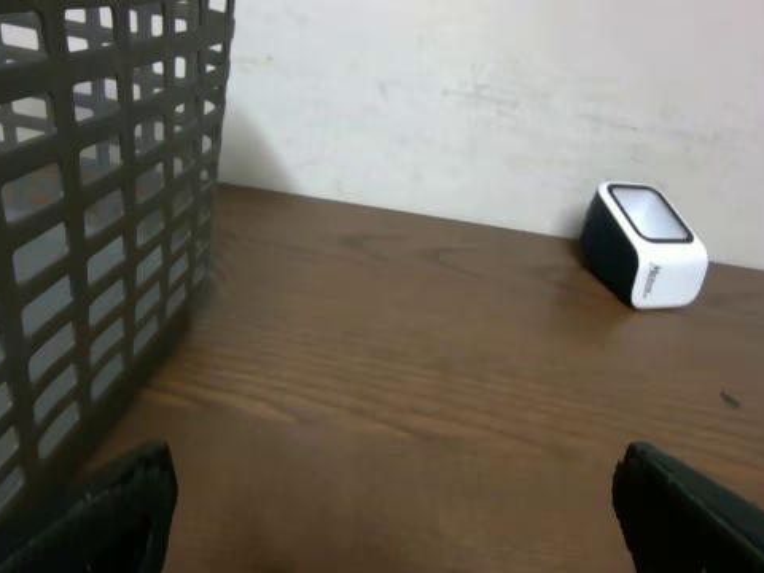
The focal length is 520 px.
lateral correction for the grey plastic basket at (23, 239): Left
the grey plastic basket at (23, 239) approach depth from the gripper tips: 83 mm
